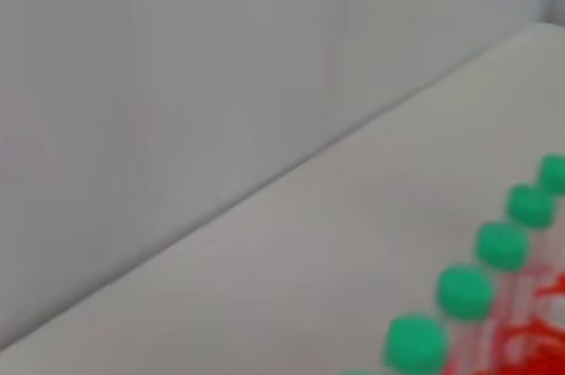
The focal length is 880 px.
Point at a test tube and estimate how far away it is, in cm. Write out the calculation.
Pixel: (415, 351)
Edge pixels: (383, 362), (446, 362)
Apparent size = 446 - 383 = 63 px
True size: about 2.0 cm
Depth = focal length * true size / apparent size = 880 * 2.0 / 63 = 27.9 cm
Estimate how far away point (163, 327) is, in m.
0.447
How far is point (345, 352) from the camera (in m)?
0.446
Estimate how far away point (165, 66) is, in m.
0.461
